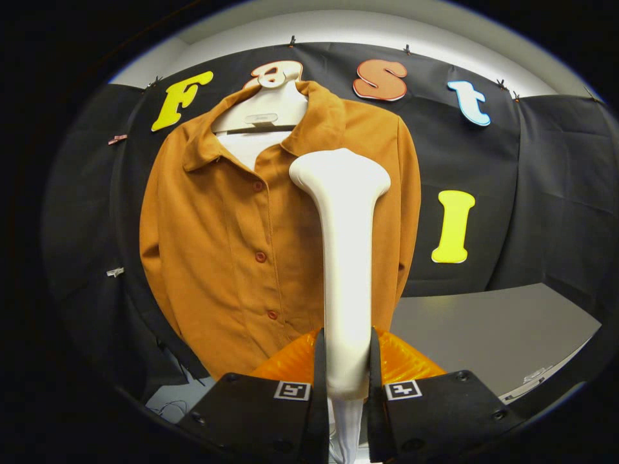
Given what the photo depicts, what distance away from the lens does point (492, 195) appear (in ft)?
1.918

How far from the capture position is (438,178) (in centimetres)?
60.5

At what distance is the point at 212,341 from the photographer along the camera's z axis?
0.281 m

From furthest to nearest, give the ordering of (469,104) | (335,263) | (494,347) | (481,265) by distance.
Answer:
(481,265) → (469,104) → (494,347) → (335,263)

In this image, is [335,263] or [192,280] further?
[192,280]

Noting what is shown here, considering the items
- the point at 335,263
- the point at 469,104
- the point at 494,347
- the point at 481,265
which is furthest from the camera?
the point at 481,265

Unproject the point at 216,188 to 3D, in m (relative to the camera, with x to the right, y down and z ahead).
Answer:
(-0.125, -0.065, 0.256)

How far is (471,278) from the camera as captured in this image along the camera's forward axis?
0.681 metres

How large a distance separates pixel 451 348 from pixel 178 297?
42.6 cm

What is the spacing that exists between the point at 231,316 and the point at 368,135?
34.6 centimetres

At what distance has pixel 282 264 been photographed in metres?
0.259

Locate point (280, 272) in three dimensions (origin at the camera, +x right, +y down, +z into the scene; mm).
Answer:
(-38, 57, 261)

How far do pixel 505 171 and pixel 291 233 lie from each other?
2.983 feet

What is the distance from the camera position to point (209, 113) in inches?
9.24

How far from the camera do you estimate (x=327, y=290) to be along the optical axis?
0.405 feet

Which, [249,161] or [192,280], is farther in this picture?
[192,280]

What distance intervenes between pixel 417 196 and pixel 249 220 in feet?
0.705

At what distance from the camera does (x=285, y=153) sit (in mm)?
236

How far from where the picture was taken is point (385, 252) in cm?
24.2

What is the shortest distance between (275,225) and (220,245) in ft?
0.278

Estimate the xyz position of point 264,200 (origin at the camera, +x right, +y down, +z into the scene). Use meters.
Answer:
(-0.056, -0.043, 0.250)

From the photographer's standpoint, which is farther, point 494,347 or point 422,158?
point 422,158

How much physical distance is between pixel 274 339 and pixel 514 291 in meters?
0.547
